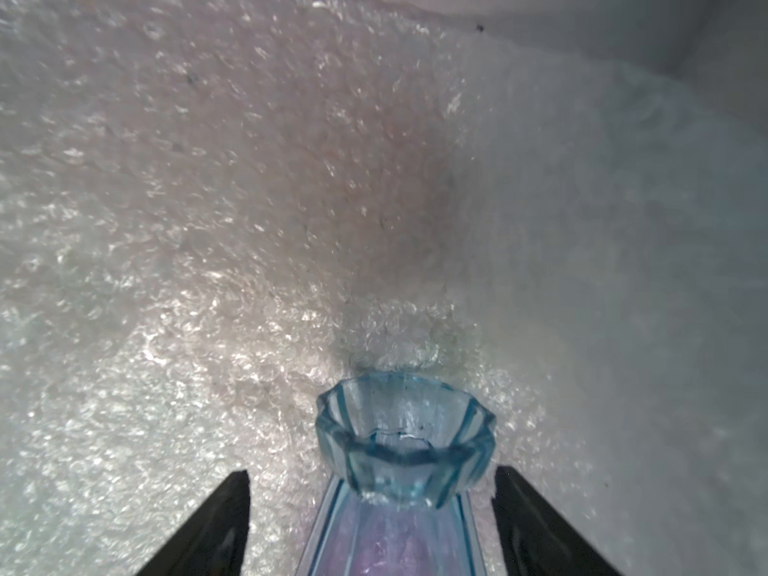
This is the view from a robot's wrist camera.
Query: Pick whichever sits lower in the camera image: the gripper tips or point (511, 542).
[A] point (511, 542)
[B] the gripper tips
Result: [A] point (511, 542)
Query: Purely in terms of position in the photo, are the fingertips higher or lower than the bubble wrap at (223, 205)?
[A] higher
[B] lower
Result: [B] lower
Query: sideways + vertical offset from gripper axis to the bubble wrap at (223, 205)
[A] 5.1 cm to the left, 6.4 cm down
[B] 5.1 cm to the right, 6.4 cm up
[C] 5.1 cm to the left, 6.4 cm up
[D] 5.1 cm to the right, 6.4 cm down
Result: [C] 5.1 cm to the left, 6.4 cm up
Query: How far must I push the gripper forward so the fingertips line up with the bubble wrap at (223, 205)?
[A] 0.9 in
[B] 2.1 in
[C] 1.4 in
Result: [B] 2.1 in
